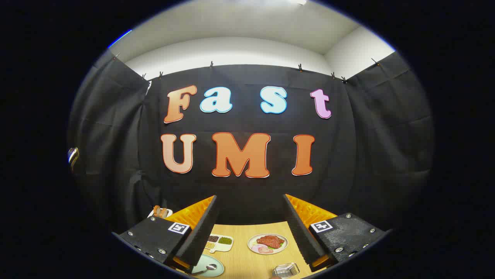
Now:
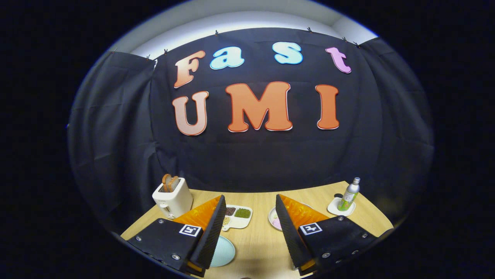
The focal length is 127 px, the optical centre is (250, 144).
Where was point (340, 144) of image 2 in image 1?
[312, 185]
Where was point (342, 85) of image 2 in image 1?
[319, 133]
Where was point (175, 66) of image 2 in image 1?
[167, 97]
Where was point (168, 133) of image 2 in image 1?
[154, 164]
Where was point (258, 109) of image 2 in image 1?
[240, 158]
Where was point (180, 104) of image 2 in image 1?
[168, 141]
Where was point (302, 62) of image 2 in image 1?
[285, 111]
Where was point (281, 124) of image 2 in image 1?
[260, 172]
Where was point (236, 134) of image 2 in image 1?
[219, 178]
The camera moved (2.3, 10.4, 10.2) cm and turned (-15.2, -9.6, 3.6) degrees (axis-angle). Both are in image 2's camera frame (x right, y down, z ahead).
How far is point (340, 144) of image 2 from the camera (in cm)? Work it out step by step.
Same point in image 1: (312, 185)
Lens distortion: too large to triangulate
Depth ~ 67.4 cm
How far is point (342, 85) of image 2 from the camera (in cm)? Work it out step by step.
Same point in image 1: (319, 133)
Lens distortion: too large to triangulate
Depth ~ 56.5 cm
